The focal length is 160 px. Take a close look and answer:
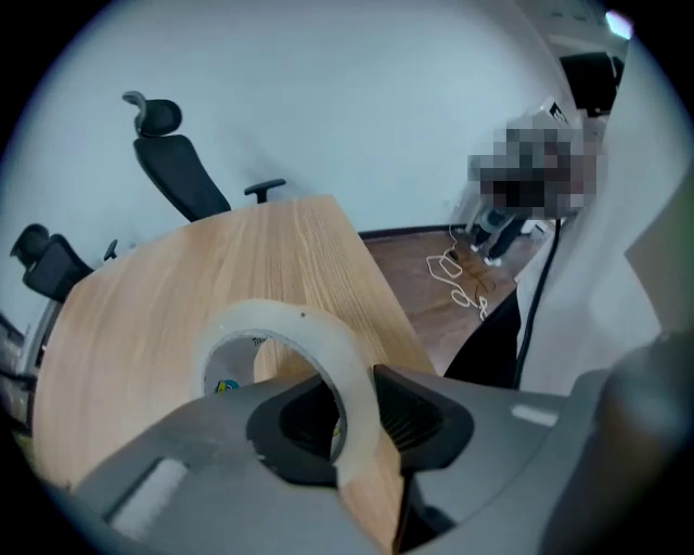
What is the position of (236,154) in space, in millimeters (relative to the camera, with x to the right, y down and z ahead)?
(-704, -786, 736)

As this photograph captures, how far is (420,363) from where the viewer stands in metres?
0.164

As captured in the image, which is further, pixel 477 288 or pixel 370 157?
pixel 477 288

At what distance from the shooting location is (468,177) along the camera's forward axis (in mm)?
1347

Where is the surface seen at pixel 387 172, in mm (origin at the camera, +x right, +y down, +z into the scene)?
(294, -879, 1164)

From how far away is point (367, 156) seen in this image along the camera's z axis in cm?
102.6

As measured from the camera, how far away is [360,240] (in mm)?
297

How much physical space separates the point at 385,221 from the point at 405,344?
153.6 cm

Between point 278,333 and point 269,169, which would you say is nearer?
point 278,333

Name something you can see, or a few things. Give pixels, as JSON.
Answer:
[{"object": "tape", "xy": [324, 340]}]

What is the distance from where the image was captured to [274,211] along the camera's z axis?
360 millimetres

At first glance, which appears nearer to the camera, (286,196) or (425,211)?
(286,196)

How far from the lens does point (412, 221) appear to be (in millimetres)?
1626

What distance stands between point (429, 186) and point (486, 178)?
0.833 meters

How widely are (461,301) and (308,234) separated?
4.354 feet

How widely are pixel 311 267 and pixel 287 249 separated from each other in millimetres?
64

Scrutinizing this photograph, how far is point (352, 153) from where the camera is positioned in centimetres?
98.2

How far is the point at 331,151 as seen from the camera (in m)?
0.933
